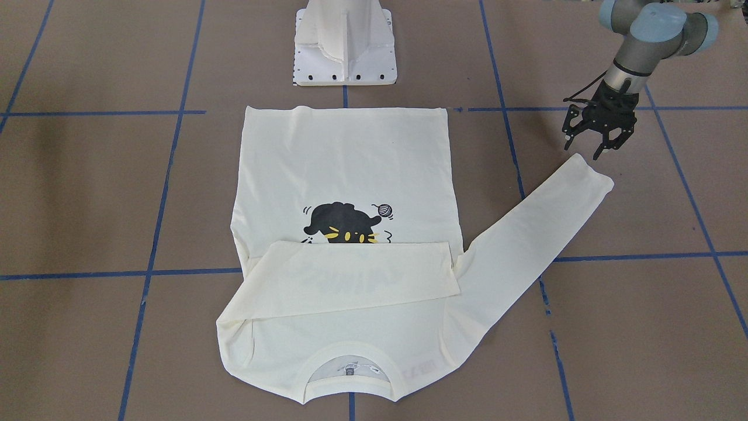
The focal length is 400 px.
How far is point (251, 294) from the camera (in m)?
0.781
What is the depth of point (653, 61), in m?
0.749
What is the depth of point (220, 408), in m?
0.714
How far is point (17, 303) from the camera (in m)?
0.776
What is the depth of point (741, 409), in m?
0.752
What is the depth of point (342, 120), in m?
0.975
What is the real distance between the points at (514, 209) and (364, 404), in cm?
51.2
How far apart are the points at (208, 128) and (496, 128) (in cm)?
69.9
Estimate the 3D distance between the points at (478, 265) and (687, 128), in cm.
68.5
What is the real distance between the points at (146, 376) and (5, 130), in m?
0.684
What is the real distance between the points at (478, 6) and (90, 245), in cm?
116.7
